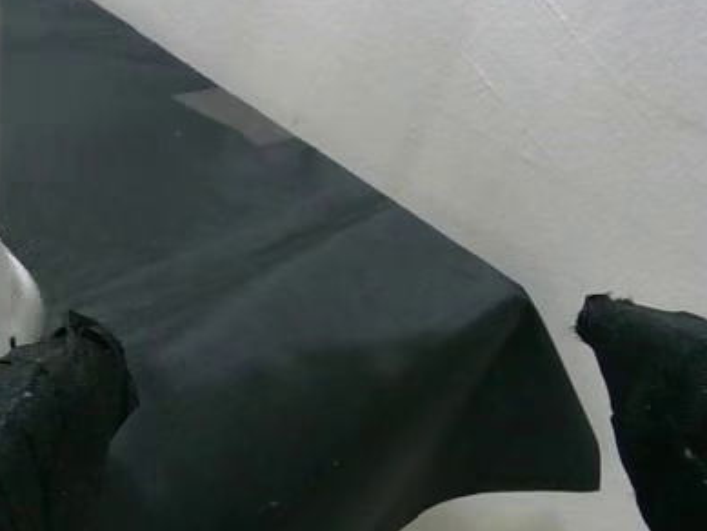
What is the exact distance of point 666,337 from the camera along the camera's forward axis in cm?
8.8

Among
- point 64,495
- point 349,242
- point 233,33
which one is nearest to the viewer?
point 64,495

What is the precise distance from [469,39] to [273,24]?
0.394ft

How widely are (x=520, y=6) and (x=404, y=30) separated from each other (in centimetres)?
6.2

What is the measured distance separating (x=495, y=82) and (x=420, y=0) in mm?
57

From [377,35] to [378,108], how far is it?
3.8 centimetres

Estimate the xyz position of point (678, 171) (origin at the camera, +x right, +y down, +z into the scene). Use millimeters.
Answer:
(145, -42, 343)

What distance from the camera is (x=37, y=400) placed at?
7.5cm

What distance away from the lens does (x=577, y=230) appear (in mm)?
374

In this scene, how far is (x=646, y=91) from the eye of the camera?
13.34 inches

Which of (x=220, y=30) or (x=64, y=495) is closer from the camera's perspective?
(x=64, y=495)

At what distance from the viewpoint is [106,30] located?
44.0 cm

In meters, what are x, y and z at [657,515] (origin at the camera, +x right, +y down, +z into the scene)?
(0.034, 0.028, 0.086)

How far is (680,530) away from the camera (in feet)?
0.269

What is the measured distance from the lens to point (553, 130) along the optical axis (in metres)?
0.366

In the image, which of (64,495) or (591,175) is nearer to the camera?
(64,495)

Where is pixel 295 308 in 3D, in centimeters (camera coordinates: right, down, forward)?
(-2.2, 1.6, 27.7)

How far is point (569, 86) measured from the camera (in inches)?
13.98

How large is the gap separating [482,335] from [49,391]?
263mm

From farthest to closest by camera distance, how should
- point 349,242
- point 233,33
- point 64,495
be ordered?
point 233,33
point 349,242
point 64,495

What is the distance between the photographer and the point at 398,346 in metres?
0.287

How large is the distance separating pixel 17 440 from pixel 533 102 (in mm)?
334
